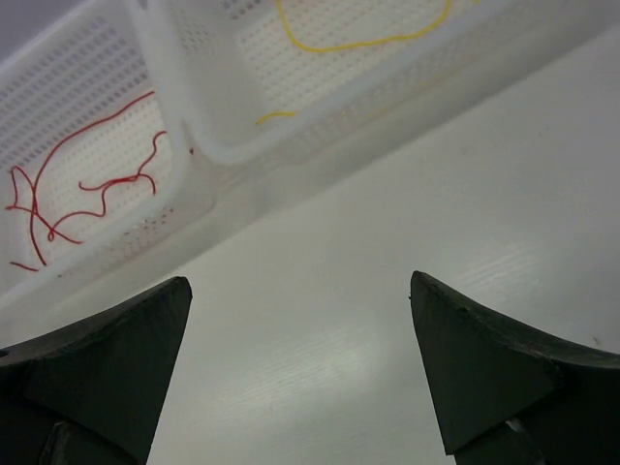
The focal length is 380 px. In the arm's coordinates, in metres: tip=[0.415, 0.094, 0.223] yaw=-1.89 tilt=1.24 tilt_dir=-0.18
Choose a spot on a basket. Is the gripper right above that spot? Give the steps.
Basket: at (80, 72)
Going straight down, the gripper lands at: (394, 327)
Error right in the image ≈ -0.309 m
Error up in the image ≈ 0.290 m
Image right, in the arm's axes = (cos(yaw), sin(yaw)) = (cos(-1.89), sin(-1.89)) = (-0.314, -0.949)
Image up, in the arm's axes = (-sin(yaw), cos(yaw)) = (0.949, -0.314)
Move = error right × image right + error up × image up = -0.309 × (-0.314, -0.949) + 0.290 × (0.949, -0.314) = (0.372, 0.202) m
Target = tip + move = (0.415, 0.094) + (0.372, 0.202) = (0.787, 0.296) m
Distance to move = √(0.372² + 0.202²) = 0.423 m
Lined up (within 0.02 m)? 0.423 ≥ 0.02, so no
